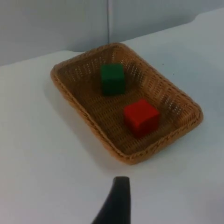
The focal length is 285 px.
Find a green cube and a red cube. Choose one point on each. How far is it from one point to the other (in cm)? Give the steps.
Green cube: pixel (113, 78), depth ~ 59.5 cm
Red cube: pixel (141, 117), depth ~ 52.8 cm
Offset across the image ~ 9.6 cm
Depth offset = 59.5 - 52.8 = 6.7 cm
Total distance = sqrt(offset across the image**2 + depth offset**2) = sqrt(9.6**2 + 6.7**2) = 11.7 cm
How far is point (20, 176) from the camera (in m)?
0.521
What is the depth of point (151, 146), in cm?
48.2
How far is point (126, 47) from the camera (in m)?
0.658
